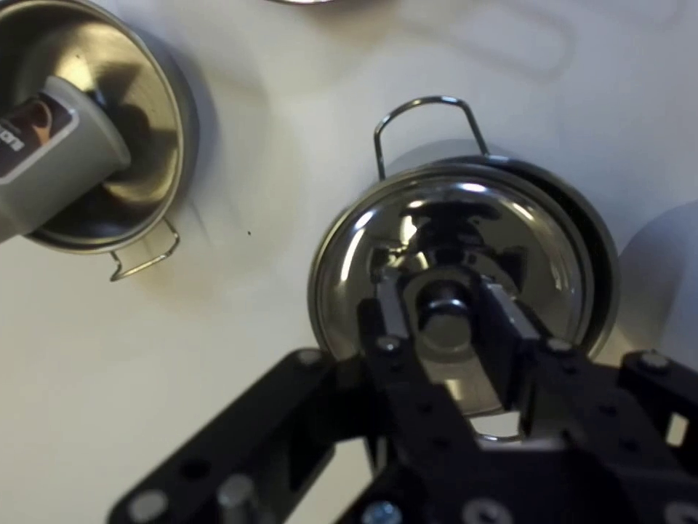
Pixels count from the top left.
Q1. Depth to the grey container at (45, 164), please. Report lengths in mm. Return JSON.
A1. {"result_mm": 199}

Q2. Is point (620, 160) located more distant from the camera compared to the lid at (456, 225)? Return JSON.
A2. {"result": true}

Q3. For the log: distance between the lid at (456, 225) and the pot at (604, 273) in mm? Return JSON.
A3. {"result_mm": 54}

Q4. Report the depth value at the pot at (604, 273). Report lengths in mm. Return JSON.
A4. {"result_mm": 184}

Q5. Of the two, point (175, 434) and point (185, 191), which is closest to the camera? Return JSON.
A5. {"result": "point (185, 191)"}

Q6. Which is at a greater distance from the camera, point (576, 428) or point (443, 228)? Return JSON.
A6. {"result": "point (443, 228)"}

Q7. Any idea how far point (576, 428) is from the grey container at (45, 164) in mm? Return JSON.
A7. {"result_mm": 197}

